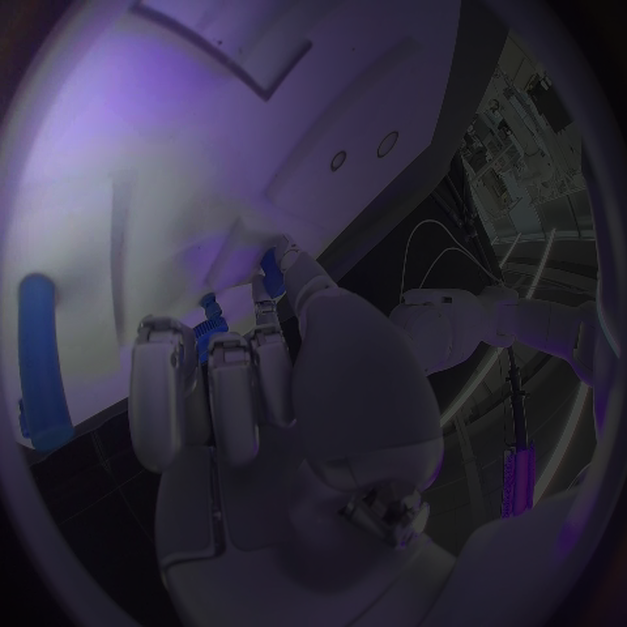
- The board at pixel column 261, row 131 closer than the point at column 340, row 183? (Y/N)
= Y.
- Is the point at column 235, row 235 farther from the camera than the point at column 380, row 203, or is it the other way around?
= point at column 380, row 203
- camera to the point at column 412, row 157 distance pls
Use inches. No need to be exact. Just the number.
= 6
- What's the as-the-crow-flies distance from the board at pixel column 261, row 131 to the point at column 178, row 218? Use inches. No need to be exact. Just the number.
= 2
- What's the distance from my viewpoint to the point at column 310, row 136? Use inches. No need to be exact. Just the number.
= 3
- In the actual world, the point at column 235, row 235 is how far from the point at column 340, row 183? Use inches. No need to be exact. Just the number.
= 3
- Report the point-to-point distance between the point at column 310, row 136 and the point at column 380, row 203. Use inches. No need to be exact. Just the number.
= 8
